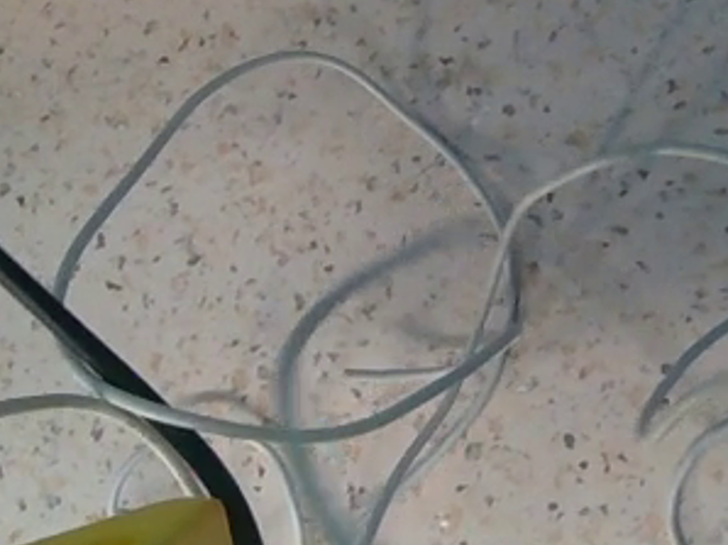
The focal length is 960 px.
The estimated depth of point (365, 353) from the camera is 18.2 cm.
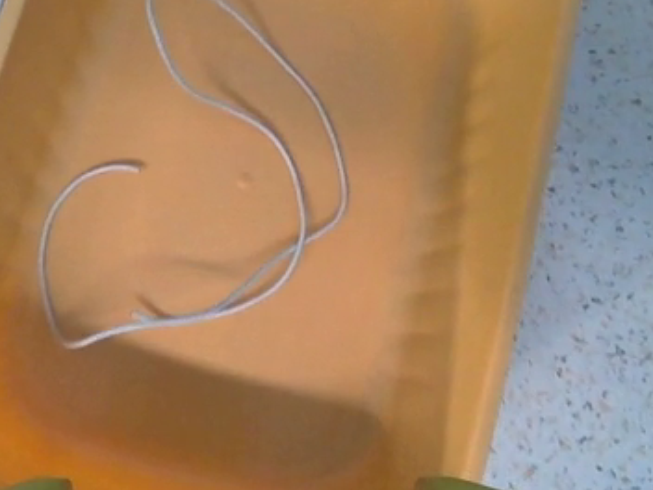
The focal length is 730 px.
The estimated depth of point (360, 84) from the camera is 28.1 cm.
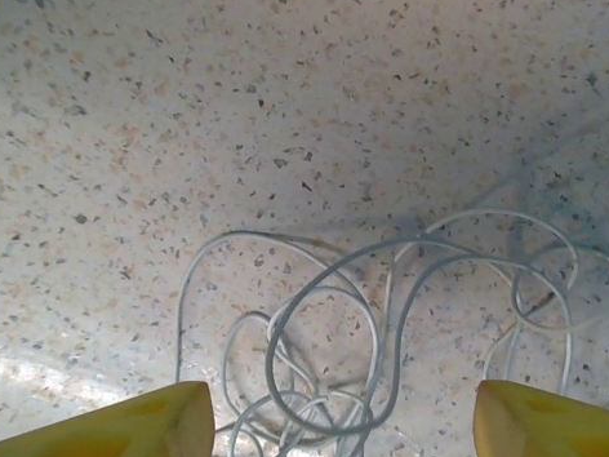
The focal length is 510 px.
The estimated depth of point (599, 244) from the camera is 16.8 cm.
